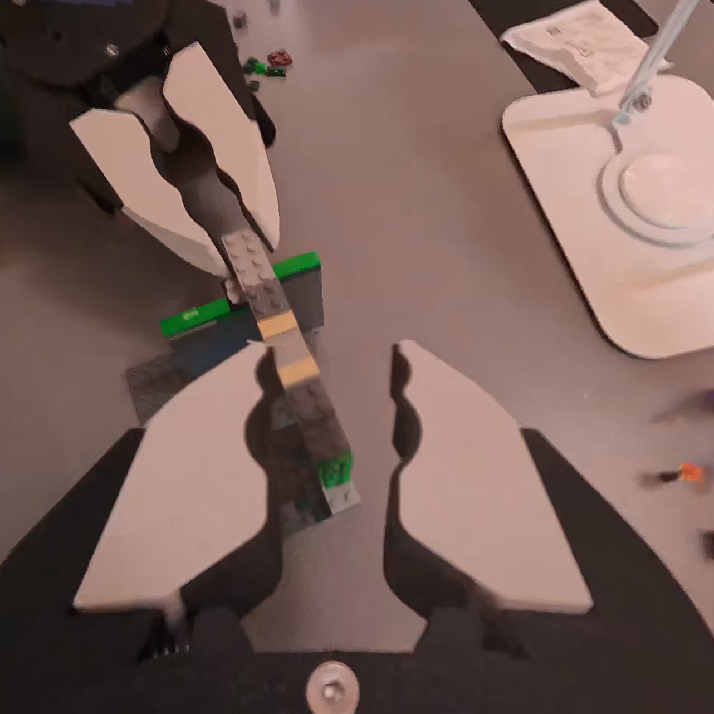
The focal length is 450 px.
range to the spot at pixel (x=649, y=426): 26.8 centimeters.
farther from lens, the spot at pixel (x=511, y=278) or the spot at pixel (x=322, y=498): The spot at pixel (x=511, y=278).
range the spot at pixel (x=457, y=424) to the spot at pixel (x=511, y=278): 23.5 centimeters.
